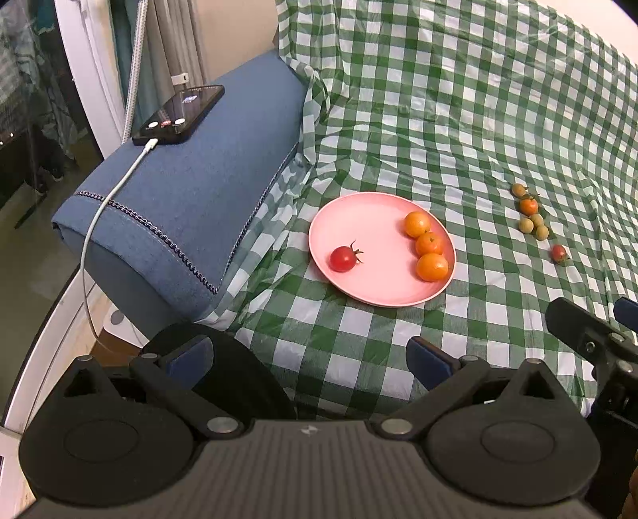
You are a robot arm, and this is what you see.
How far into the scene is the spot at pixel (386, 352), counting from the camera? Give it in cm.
Close to 30.8 cm.
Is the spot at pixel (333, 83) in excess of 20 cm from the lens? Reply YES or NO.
YES
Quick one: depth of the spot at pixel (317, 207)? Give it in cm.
43.3 cm from the camera.
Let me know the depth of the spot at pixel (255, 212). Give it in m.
The depth is 0.402 m.
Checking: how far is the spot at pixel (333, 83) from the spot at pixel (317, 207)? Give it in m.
I'd say 0.330 m.
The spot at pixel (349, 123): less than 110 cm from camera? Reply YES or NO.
YES
